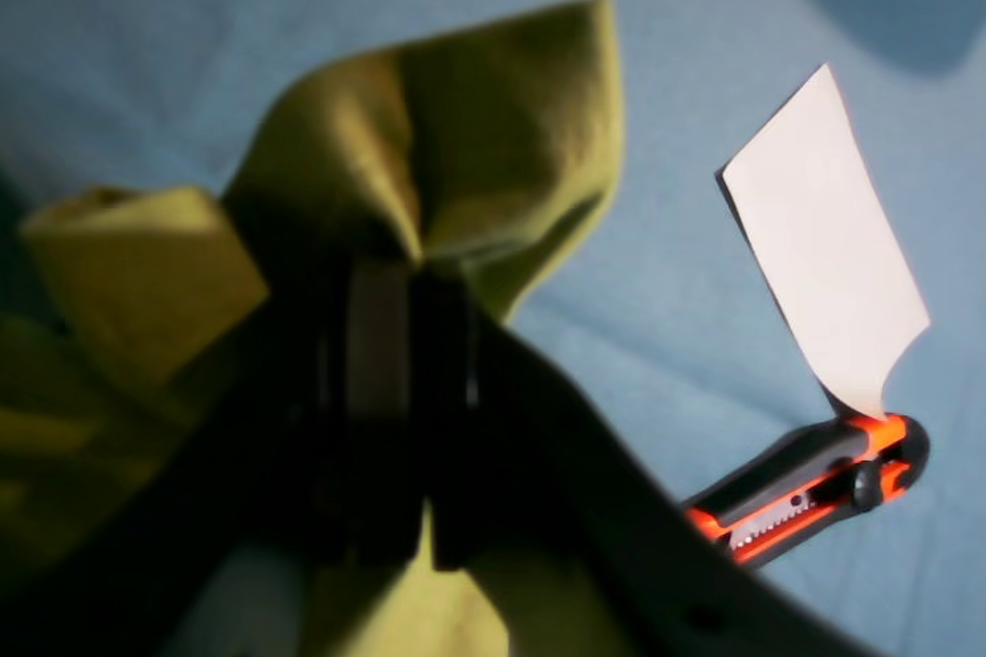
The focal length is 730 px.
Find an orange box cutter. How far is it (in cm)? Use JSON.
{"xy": [844, 463], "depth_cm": 29.1}
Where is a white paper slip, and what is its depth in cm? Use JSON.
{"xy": [796, 182], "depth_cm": 28.8}
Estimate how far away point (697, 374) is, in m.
0.271
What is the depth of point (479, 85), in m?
0.106
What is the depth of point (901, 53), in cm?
31.7
